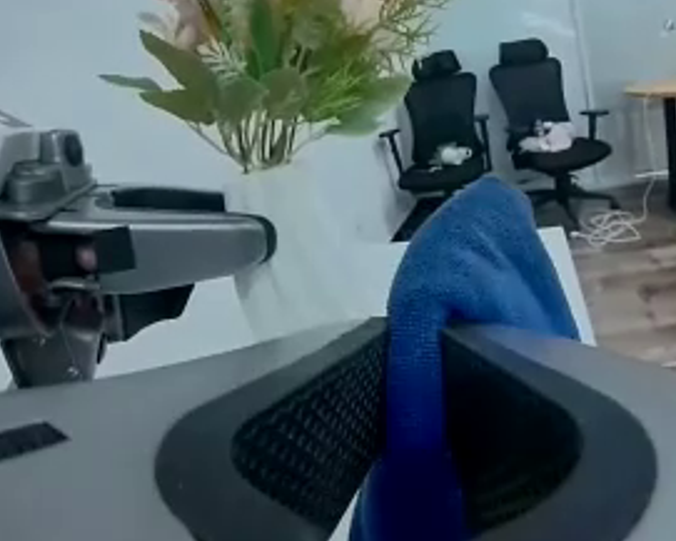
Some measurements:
Question: camera to the flowers at 278,31 distance pls
Tell me briefly.
Answer: Looks like 148 millimetres.

Question: farther from camera: the surface at 634,38 or the surface at 457,357? Answer in a sentence.
Answer: I think the surface at 634,38.

Question: Quick one: depth of the surface at 532,145? Answer in a sentence.
Answer: The surface at 532,145 sits about 1961 millimetres away.

Question: Does the camera see the surface at 228,61 at a greater distance than the surface at 532,46? Return a boolean.
Answer: False

Question: From this vantage point, how far off is the surface at 450,98? Tell me briefly.
Answer: Close to 2164 millimetres.

Question: What's the as-the-crow-flies distance from the flowers at 278,31 to the surface at 253,275? Tell me briefly.
Answer: 116 millimetres

Question: What's the camera's distance to the surface at 253,275? Tell me briefly.
Answer: Estimated at 193 millimetres.

